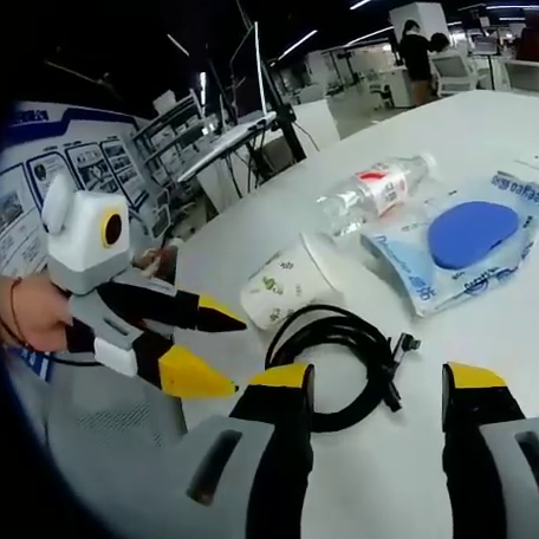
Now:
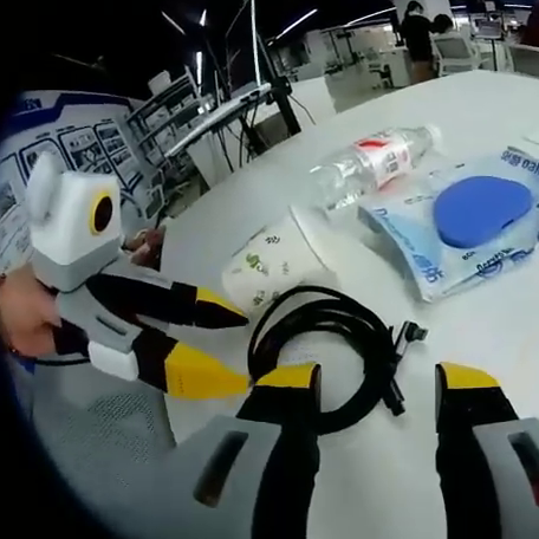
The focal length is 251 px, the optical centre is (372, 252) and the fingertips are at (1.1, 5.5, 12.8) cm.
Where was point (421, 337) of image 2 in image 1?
[415, 347]
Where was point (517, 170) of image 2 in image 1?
[505, 194]
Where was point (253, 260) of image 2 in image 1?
[269, 283]
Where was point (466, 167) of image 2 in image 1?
[458, 193]
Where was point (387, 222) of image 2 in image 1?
[386, 248]
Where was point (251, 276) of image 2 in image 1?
[267, 296]
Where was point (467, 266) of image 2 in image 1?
[457, 285]
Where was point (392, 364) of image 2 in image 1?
[390, 369]
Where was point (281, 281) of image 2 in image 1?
[295, 301]
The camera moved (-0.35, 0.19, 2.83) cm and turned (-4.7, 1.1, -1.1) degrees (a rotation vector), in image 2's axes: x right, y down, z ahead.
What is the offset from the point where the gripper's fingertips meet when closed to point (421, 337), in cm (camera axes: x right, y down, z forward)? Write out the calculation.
Same point in image 1: (415, 347)
Lens distortion: too large to triangulate
Estimated depth ~ 14.6 cm
Right of the camera ~ 3.0 cm
Down from the camera ~ 5.3 cm
Offset = (right, down, depth) - fingertips = (3.0, 5.3, 14.6) - (1.1, 5.5, 12.8) = (1.9, -0.2, 1.8) cm
Between the fingers? no
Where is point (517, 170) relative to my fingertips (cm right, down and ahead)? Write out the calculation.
Same point in image 1: (505, 194)
Lens distortion: too large to triangulate
Estimated depth ~ 23.7 cm
Right of the camera ~ 16.3 cm
Down from the camera ~ -9.2 cm
Offset = (right, down, depth) - fingertips = (16.3, -9.2, 23.7) - (1.1, 5.5, 12.8) = (15.2, -14.7, 10.9) cm
Between the fingers? no
